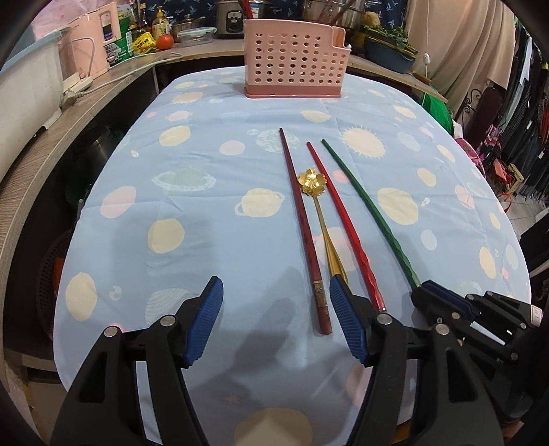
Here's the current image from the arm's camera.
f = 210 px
> Tell me whether the pink perforated utensil holder at pixel (292, 58) is closer to the camera than the dark red chopstick at pixel (302, 223).
nope
> What distance is the surface at (358, 282) from the camera at? Measure in millimeters. Number only.
151
> Can you tell if the green chopstick at pixel (371, 209) is closer to the camera than the surface at (202, 84)?
yep
> Quick check: how far is the pink perforated utensil holder at pixel (292, 58) from the bright red chopstick at pixel (343, 220)? Measure in millimeters. Number only.
282
> The green chopstick at pixel (371, 209) from the gold flower-bowled spoon at pixel (317, 213), distance? Measure in millimeters. Number only.
56
